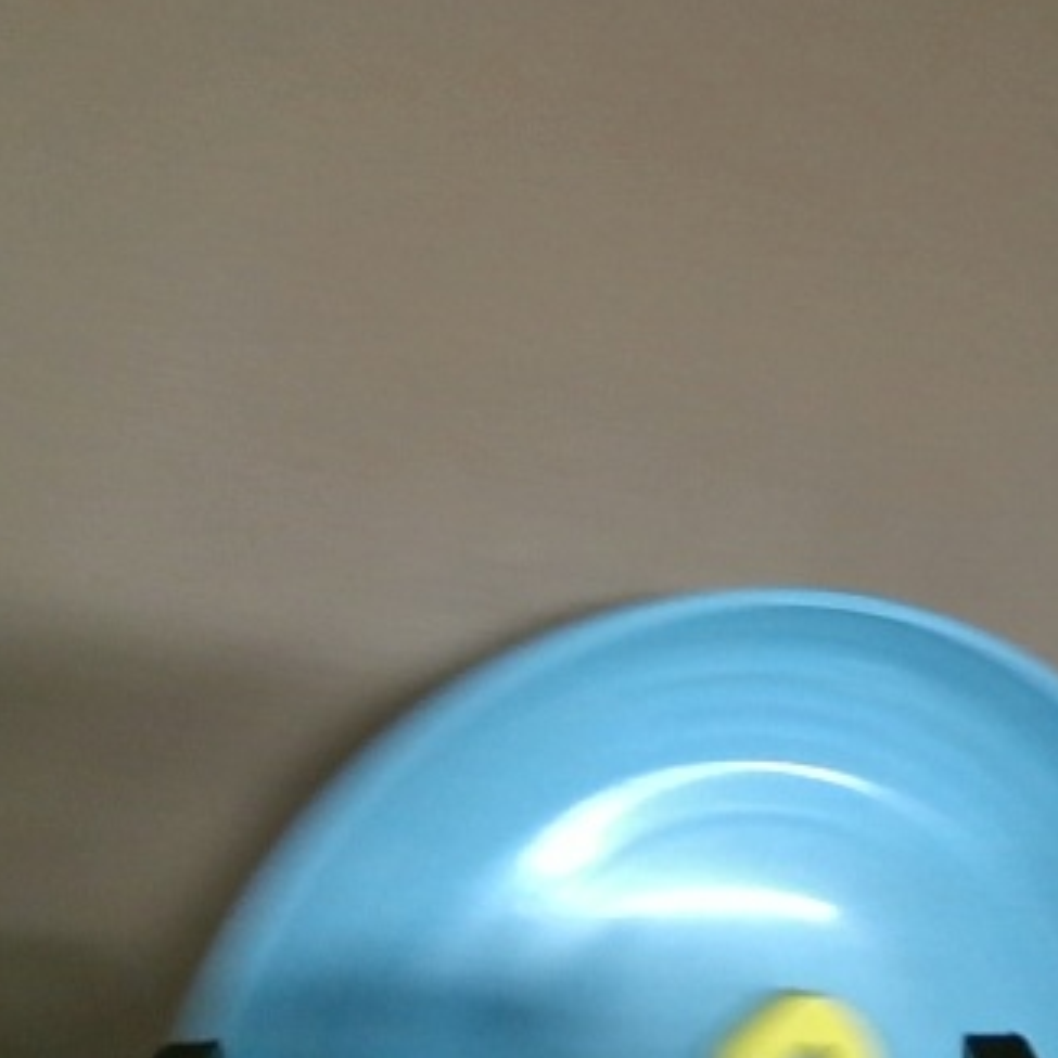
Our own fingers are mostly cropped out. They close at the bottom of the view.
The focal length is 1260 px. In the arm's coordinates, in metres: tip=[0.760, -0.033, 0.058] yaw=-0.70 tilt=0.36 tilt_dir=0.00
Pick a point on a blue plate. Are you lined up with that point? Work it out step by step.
Blue plate: pixel (590, 1001)
Going straight down, the gripper lands at: (525, 977)
Gap right in the image ≈ 0.012 m
Gap up in the image ≈ -0.005 m
Image right, in the arm's axes = (cos(yaw), sin(yaw)) = (cos(-0.70), sin(-0.70)) = (0.765, -0.644)
Image up, in the arm's axes = (-sin(yaw), cos(yaw)) = (0.644, 0.765)
Move = gap right × image right + gap up × image up = 0.012 × (0.765, -0.644) + (-0.005) × (0.644, 0.765) = (0.006, -0.012) m
Target = tip + move = (0.760, -0.033) + (0.006, -0.012) = (0.766, -0.045) m
Distance to move = √(0.006² + (-0.012)²) = 0.013 m
Lined up (within 0.02 m)? 0.013 < 0.02, so yes
